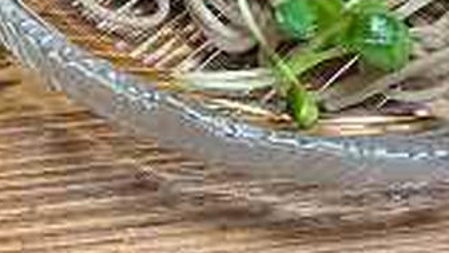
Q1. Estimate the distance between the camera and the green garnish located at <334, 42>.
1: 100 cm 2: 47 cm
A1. 2

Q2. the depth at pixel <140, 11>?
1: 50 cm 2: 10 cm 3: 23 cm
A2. 1

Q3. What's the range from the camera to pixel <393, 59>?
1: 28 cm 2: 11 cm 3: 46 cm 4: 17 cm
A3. 3

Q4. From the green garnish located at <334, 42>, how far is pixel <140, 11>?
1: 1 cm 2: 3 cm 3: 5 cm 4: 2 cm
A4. 3

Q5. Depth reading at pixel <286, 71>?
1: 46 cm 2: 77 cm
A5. 1

